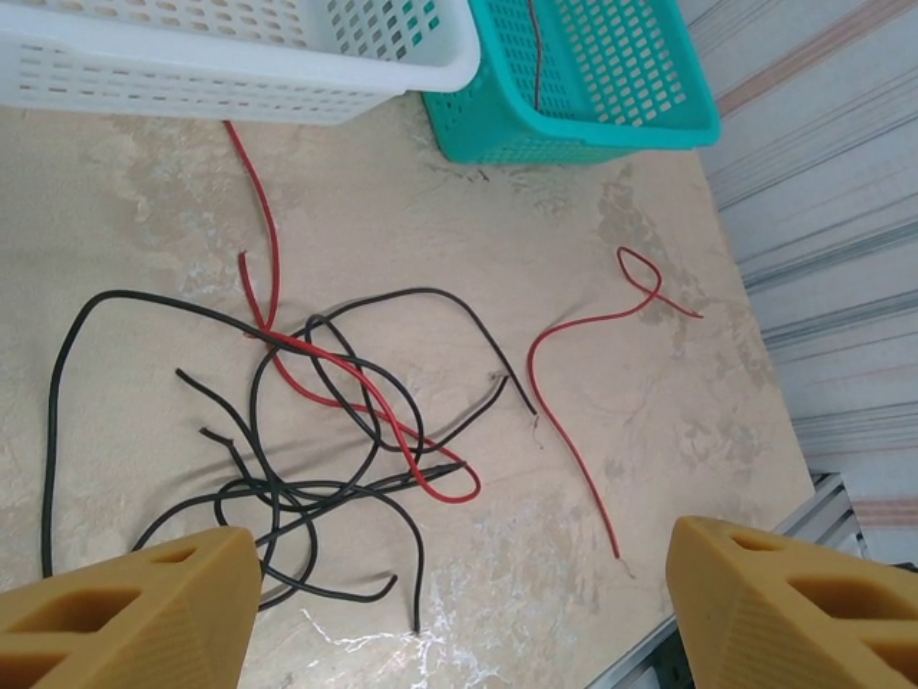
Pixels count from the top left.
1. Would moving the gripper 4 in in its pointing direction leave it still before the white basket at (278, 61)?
yes
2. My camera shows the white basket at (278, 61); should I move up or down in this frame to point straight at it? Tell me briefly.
Up, toward the white basket at (278, 61).
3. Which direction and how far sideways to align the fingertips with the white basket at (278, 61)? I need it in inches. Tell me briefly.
3.0 in to the left or so.
